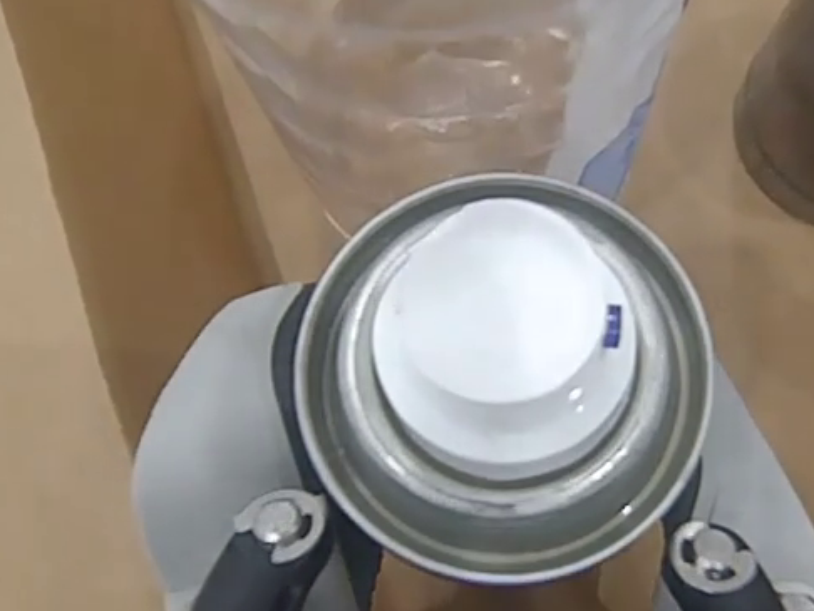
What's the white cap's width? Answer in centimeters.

Something like 2.8 centimeters.

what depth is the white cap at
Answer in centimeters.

8.5 centimeters, roughly.

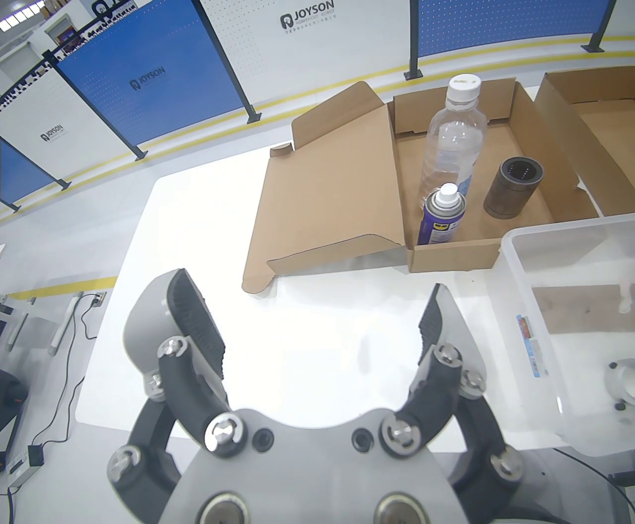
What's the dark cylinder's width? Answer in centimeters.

Something like 5.1 centimeters.

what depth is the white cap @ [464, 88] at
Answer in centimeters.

21.4 centimeters, roughly.

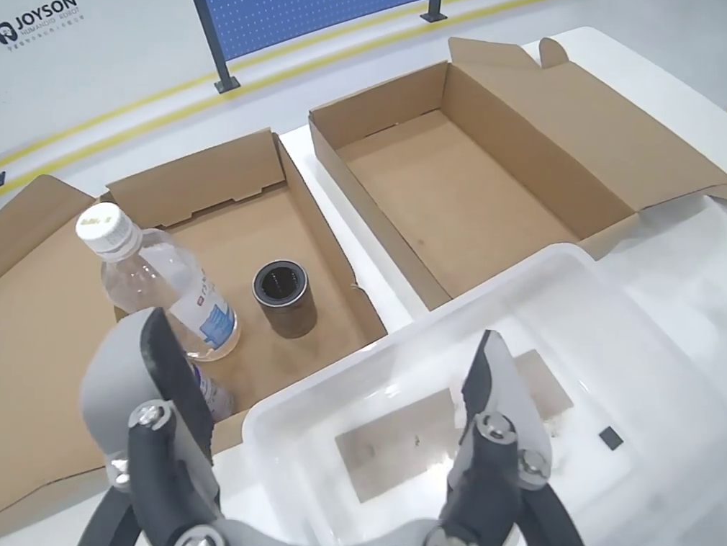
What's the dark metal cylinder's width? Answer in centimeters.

Something like 4.5 centimeters.

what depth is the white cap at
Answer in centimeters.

20.5 centimeters, roughly.

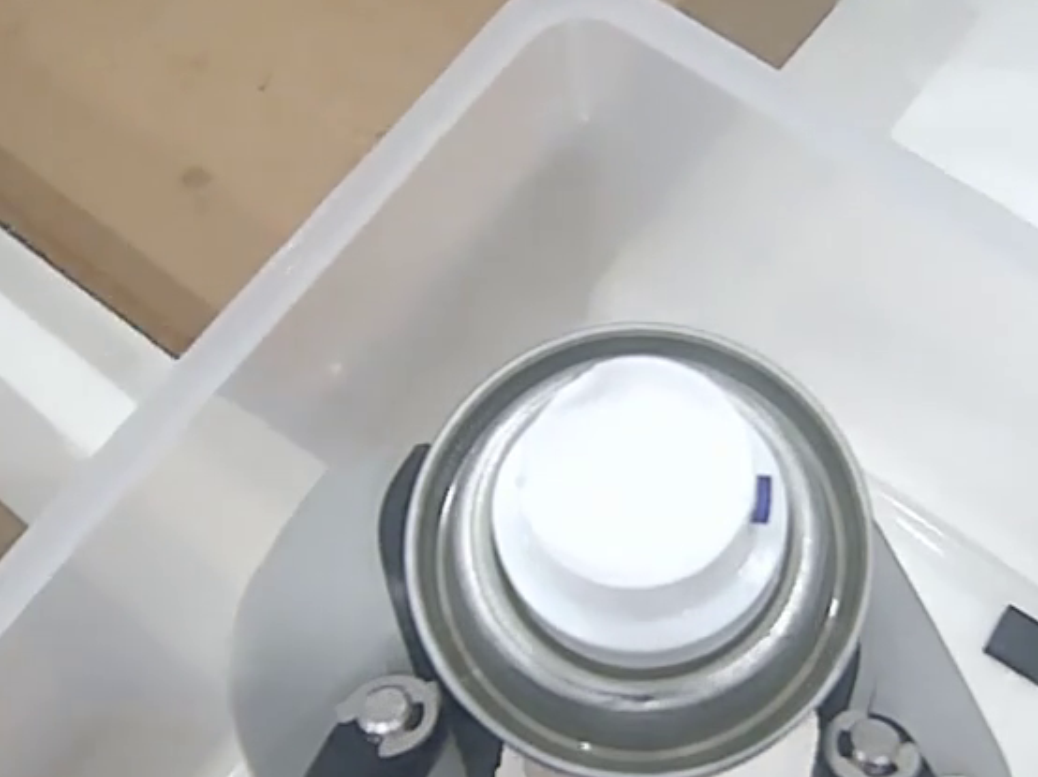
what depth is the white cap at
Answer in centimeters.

8.6 centimeters, roughly.

